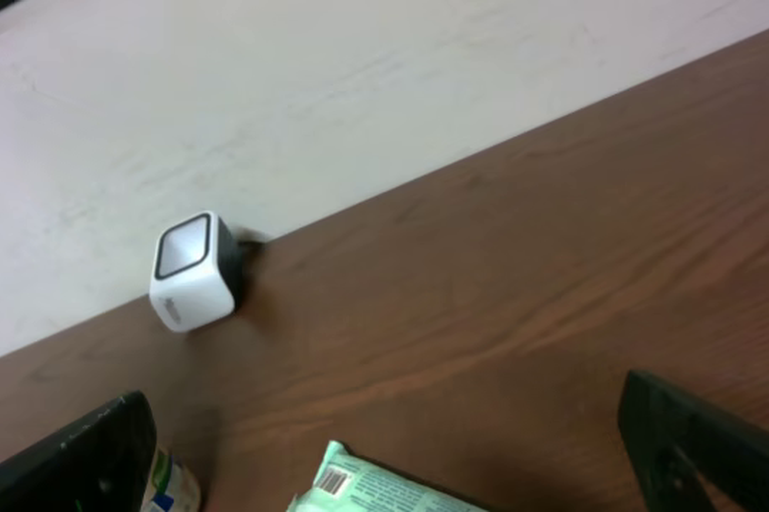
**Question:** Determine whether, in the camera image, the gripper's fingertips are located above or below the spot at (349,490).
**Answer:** above

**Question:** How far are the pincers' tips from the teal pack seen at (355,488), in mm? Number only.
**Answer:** 180

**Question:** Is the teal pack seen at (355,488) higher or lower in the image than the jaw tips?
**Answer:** lower

